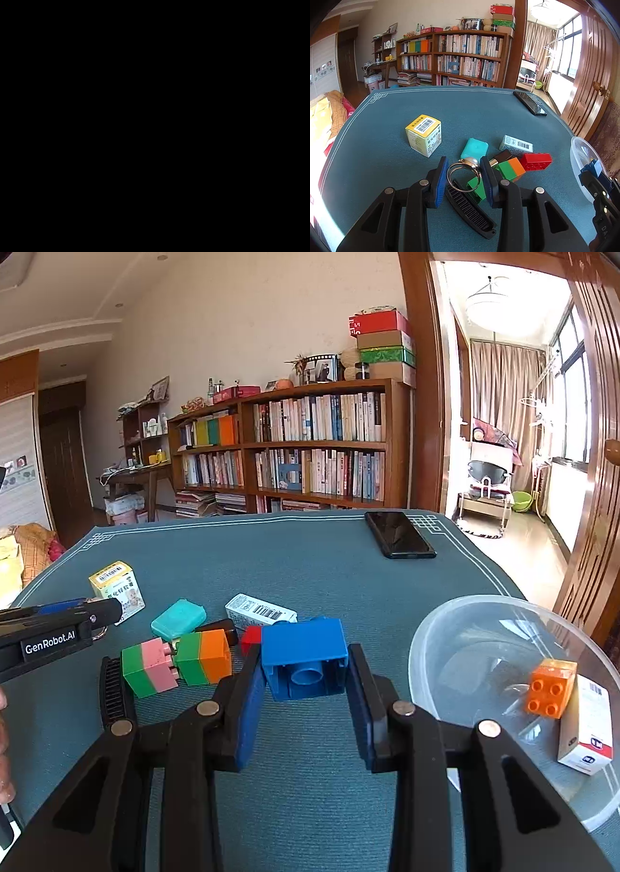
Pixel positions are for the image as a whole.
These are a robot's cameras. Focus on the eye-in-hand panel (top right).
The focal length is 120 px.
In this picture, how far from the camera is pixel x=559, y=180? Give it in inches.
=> 6.7 in, roughly.
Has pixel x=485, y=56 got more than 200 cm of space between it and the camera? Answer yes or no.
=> no
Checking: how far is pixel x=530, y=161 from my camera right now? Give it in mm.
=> 173 mm or so.
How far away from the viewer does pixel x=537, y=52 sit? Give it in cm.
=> About 316.2 cm.
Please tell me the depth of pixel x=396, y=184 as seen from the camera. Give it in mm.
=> The camera is 152 mm from pixel x=396, y=184.
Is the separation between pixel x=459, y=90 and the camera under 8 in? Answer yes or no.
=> no
